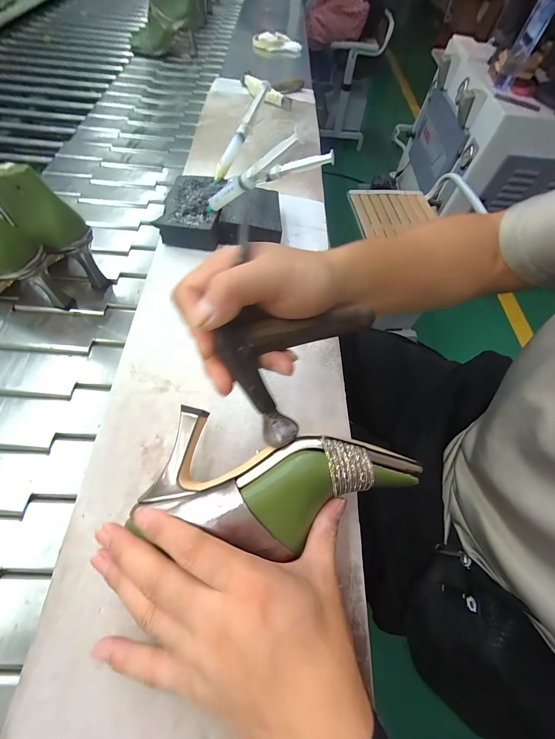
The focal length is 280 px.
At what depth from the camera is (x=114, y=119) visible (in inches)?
27.10

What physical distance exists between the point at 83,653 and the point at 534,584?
33.2 centimetres

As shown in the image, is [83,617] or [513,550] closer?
[83,617]

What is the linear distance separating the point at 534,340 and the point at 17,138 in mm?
1016

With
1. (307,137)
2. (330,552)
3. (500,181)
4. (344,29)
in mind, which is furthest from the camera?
(344,29)

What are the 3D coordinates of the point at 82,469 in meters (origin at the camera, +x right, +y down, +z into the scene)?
(-0.214, 0.110, 0.309)

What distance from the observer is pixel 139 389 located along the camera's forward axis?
0.970 feet

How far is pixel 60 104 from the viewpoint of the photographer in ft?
2.331

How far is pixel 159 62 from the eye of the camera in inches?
35.09

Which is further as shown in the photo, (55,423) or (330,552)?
(55,423)

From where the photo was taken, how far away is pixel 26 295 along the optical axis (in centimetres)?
41.6

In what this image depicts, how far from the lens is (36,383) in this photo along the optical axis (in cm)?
35.1

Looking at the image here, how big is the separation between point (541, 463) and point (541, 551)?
0.214 feet

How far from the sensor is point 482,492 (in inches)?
10.95

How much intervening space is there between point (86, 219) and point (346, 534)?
64.0 cm

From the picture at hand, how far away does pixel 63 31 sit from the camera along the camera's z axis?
105.2cm

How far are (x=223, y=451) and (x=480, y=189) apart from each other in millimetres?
1440

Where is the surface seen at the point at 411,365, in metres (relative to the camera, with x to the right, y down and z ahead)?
(0.240, -0.008, 0.506)

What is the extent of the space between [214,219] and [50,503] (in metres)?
0.383

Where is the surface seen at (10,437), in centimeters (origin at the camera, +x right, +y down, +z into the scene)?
(-30.1, 7.7, 31.7)

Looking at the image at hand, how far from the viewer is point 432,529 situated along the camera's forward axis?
0.340 m

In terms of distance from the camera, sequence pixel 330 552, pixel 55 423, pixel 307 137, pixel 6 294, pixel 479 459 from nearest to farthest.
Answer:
pixel 330 552, pixel 479 459, pixel 55 423, pixel 6 294, pixel 307 137
